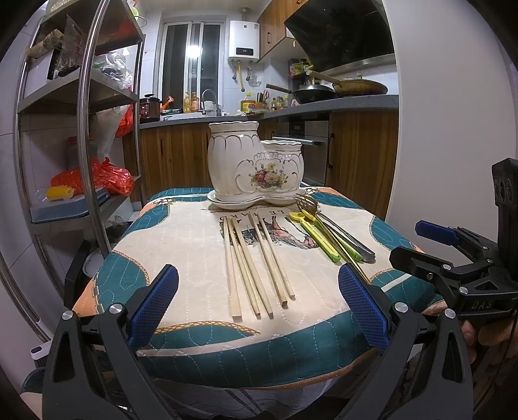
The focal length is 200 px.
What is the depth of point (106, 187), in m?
0.545
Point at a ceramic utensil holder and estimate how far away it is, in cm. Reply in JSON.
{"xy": [256, 165], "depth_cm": 31.6}
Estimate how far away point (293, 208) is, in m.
0.362
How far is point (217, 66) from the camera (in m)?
1.924
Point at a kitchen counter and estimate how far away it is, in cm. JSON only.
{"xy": [324, 105], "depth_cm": 70.6}
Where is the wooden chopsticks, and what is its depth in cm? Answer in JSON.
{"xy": [250, 260], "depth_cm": 21.2}
